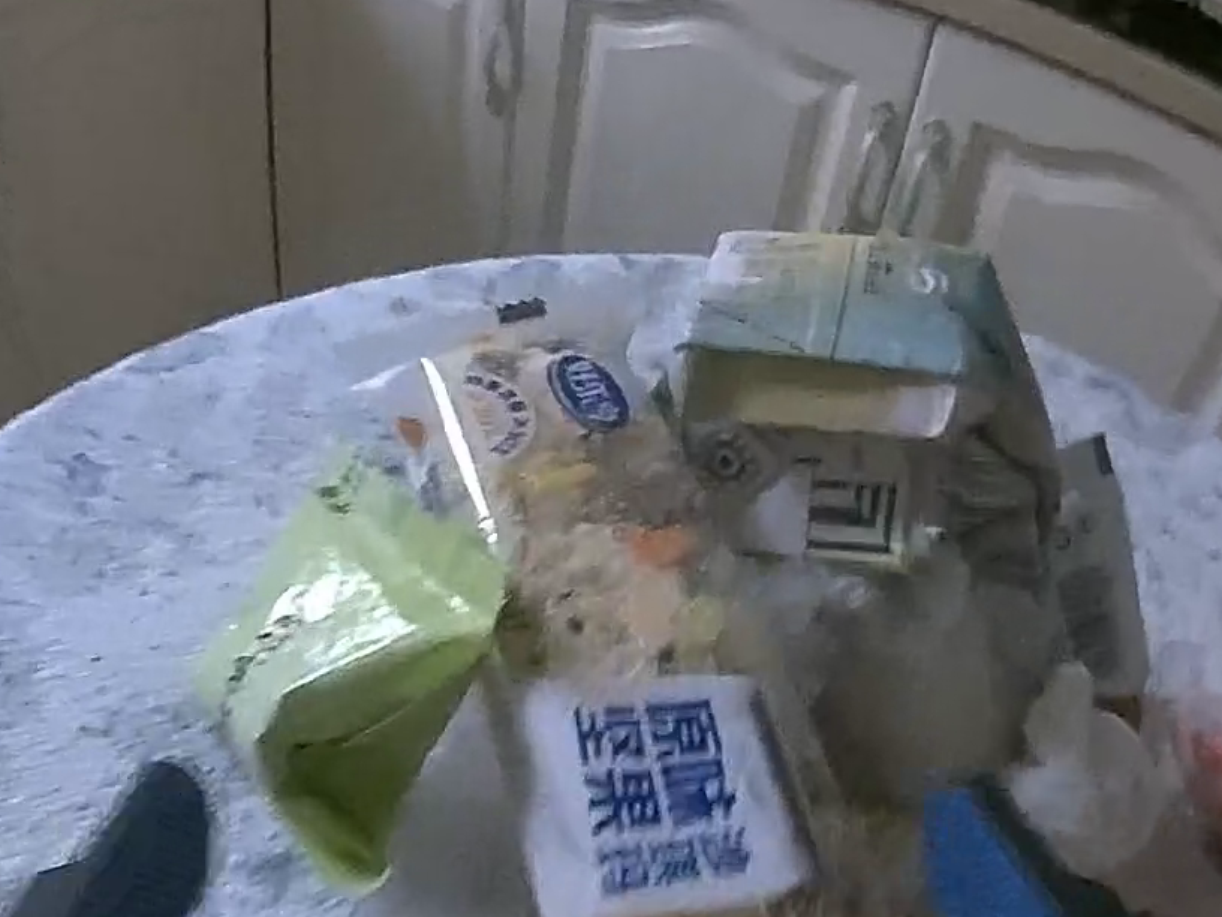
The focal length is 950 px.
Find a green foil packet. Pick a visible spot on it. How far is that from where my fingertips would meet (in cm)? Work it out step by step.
Where the fingertips would meet: at (557, 757), depth ≈ 13.1 cm
Green foil packet: at (352, 652), depth ≈ 14.1 cm
Ahead = object depth − fingertip depth = 14.1 − 13.1 = 1.0 cm
Right of the fingertips ≈ -3.1 cm
Down from the fingertips ≈ -1.3 cm
Total distance = √(ahead² + right² + down²) = √(1.0² + (-3.1)² + (-1.3)²) = 3.5 cm
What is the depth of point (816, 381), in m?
0.167
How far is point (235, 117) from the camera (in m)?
1.083
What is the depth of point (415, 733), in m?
0.145
